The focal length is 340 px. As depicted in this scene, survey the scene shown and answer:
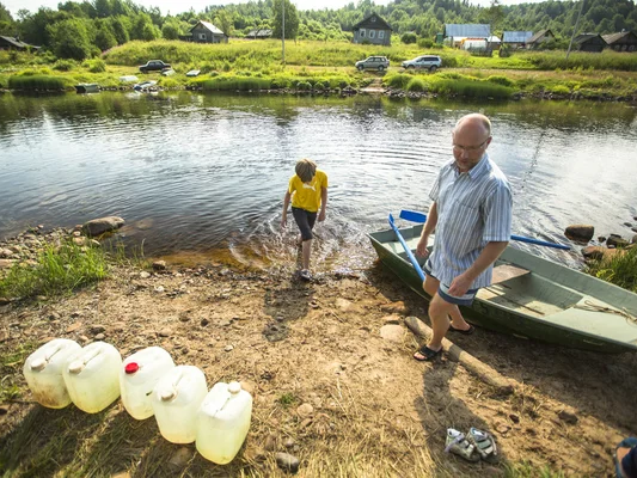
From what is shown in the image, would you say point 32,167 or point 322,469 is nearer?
point 322,469

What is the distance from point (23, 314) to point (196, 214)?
5259 millimetres

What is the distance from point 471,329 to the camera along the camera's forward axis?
494 cm

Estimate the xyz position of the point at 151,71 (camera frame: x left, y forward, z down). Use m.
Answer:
(25.24, 50.32, -25.31)

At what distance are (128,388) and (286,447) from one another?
1474 mm

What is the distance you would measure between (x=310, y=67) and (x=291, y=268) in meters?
47.7

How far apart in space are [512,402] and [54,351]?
14.9 feet

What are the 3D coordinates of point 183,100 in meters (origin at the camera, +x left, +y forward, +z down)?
(12.90, 31.92, -13.17)

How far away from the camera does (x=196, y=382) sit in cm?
288

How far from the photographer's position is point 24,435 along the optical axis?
2.92 m

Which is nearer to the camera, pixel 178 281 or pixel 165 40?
pixel 178 281

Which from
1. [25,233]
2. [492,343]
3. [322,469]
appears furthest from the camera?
[25,233]

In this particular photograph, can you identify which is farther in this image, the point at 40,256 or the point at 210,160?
the point at 210,160

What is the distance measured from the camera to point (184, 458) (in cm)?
281

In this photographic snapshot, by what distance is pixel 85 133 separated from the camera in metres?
18.7

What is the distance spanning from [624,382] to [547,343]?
2.57 ft

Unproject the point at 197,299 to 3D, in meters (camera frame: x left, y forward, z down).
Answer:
(2.00, 5.53, 1.00)

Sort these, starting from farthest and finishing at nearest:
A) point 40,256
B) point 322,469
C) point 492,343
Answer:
1. point 40,256
2. point 492,343
3. point 322,469

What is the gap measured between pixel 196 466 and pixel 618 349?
4425mm

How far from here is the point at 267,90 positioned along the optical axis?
126 ft

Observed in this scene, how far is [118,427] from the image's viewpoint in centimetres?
301

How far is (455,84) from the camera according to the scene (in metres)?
33.5

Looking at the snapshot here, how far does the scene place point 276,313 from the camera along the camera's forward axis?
17.0ft
